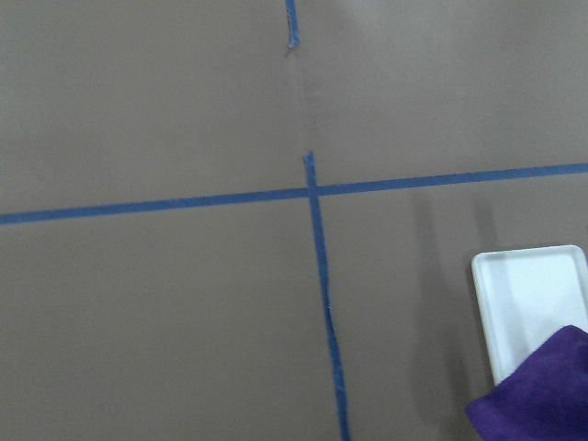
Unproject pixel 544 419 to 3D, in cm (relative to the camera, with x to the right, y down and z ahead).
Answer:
(20.9, 16.4, 35.5)

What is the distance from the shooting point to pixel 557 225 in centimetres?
41.3

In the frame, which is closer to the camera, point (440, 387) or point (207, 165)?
point (440, 387)

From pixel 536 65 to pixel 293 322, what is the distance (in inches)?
14.44

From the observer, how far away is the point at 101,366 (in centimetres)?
40.2

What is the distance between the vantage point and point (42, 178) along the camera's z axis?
0.442m

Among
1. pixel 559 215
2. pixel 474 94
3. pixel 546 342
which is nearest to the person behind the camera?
pixel 546 342

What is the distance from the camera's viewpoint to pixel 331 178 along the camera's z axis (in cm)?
43.1

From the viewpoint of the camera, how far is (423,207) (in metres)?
0.421

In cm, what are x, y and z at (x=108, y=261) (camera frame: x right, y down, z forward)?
(-18.3, 3.8, 42.2)

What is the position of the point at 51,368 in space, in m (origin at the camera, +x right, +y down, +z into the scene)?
(-0.230, 0.138, 0.403)

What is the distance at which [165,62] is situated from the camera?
46.5 centimetres

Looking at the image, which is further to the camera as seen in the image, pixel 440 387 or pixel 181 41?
pixel 181 41

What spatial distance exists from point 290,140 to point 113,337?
10.23 inches

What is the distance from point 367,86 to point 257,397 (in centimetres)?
32.8

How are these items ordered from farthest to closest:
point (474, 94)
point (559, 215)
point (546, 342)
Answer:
point (474, 94), point (559, 215), point (546, 342)

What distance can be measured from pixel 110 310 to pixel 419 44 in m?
0.419

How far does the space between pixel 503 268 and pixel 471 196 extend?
0.076 m

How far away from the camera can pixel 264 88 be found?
1.491 feet

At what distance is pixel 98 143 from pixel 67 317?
17.9 centimetres

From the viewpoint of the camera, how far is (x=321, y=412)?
0.385 m

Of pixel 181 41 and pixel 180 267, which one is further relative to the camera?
pixel 181 41

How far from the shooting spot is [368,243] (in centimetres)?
41.5
